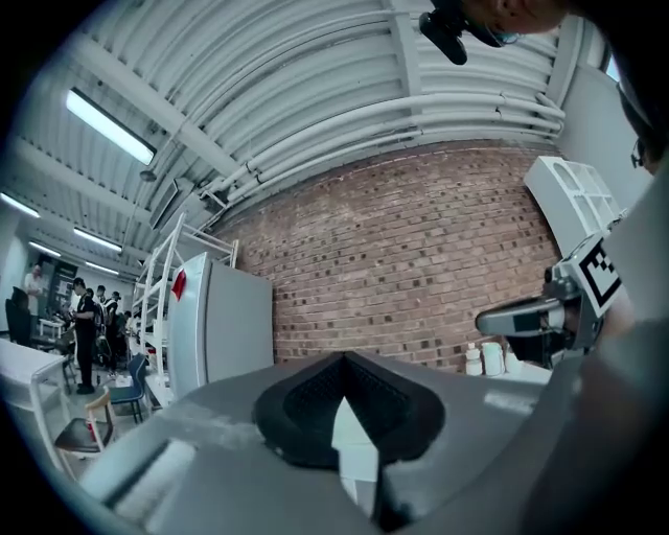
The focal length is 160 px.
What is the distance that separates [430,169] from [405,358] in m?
1.347

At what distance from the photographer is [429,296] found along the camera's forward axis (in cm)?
81.0

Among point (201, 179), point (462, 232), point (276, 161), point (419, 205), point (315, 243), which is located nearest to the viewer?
point (462, 232)

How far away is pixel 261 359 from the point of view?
87.0 centimetres

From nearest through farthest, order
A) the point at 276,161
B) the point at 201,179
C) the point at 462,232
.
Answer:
1. the point at 462,232
2. the point at 276,161
3. the point at 201,179

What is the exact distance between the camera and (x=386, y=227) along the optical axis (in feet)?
3.324

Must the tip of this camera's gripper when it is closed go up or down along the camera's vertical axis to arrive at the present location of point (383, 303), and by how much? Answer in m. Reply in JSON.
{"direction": "down", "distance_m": 0.143}

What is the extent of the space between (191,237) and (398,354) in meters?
1.733

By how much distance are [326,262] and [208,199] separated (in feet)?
5.629

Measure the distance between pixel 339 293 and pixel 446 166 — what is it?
1286 millimetres

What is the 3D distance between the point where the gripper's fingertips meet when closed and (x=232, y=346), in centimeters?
90.0

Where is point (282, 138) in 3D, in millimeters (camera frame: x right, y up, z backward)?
(-552, 1343, -1280)

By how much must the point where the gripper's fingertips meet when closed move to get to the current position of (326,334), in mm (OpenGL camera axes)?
(-74, -360, -850)

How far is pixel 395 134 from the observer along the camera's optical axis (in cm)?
102.0

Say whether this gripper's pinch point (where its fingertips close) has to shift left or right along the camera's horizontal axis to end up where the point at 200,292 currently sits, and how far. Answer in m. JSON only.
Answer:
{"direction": "left", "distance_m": 0.657}

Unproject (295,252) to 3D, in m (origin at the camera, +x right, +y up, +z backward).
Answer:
(-0.333, 0.143, -1.228)

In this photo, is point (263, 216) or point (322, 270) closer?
point (322, 270)

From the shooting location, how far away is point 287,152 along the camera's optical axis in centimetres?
126.7

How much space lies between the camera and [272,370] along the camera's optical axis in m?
0.070

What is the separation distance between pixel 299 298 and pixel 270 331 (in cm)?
31.4

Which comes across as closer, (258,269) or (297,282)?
(297,282)

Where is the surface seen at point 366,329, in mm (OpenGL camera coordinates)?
(172, -351, -885)

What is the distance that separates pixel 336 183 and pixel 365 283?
3.049 ft

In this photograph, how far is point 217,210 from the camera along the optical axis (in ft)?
5.430

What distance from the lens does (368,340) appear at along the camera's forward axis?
865 mm

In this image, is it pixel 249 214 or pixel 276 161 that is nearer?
pixel 276 161

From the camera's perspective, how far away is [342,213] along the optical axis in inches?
45.97
